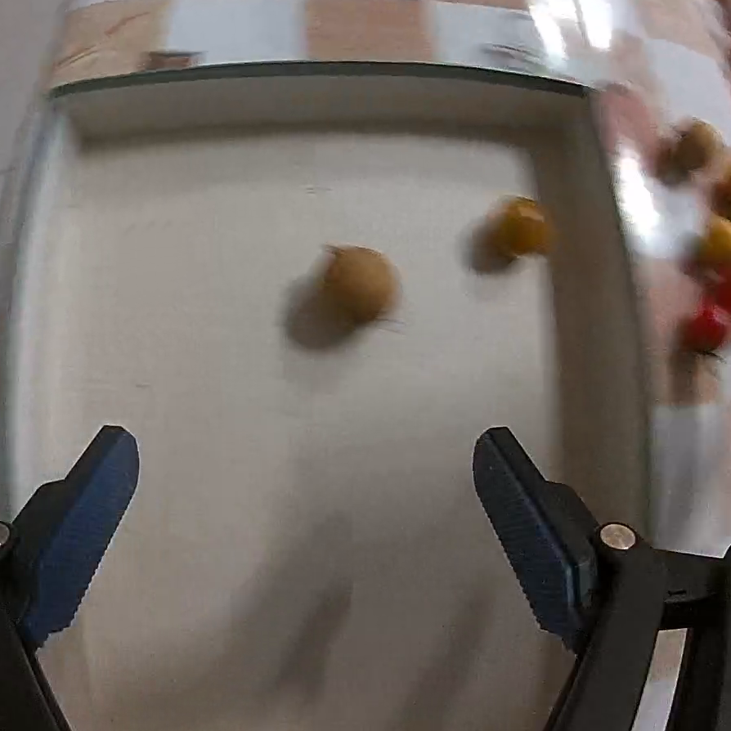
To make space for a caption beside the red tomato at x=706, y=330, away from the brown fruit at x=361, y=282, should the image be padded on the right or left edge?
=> right
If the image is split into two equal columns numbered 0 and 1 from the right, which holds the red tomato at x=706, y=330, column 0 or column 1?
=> column 0
